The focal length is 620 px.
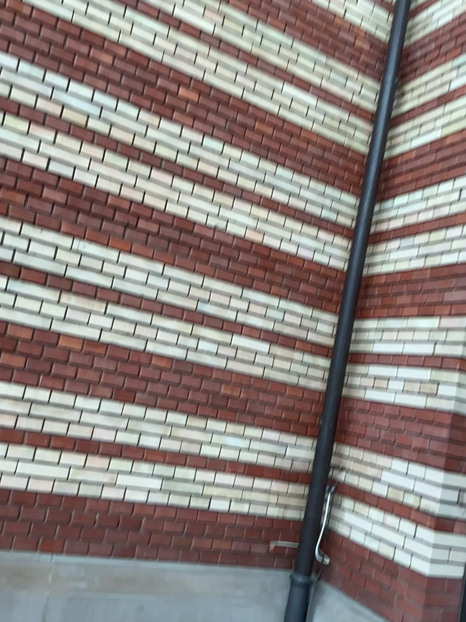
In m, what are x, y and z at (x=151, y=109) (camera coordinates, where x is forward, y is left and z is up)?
(3.43, 0.45, 1.11)

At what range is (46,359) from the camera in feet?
10.2

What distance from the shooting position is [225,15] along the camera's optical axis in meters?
3.67

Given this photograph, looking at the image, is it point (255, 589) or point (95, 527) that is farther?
point (255, 589)

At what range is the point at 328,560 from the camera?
11.6 ft

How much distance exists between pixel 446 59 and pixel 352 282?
1.45 meters

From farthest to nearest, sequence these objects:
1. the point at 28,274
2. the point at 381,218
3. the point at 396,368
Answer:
the point at 381,218 → the point at 396,368 → the point at 28,274

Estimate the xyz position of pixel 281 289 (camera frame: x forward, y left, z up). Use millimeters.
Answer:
(3744, -292, 132)

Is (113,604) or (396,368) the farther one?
(396,368)

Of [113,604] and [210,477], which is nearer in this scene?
[113,604]

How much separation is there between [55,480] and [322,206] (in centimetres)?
224

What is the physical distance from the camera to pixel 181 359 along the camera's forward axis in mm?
3441

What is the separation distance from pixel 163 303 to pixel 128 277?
0.80 feet

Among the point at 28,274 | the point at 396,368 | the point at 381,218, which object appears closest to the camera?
the point at 28,274

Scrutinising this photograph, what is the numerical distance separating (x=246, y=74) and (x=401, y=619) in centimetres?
309

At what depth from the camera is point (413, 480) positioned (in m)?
3.15

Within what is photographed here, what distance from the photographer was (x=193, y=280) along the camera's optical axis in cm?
350

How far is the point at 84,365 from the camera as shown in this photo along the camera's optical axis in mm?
3198

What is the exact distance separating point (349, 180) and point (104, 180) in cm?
160

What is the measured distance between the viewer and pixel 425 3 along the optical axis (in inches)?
156

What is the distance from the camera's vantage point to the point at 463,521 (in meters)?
2.95

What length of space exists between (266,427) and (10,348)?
151 centimetres

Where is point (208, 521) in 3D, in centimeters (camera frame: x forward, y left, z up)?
(347, 14, -118)
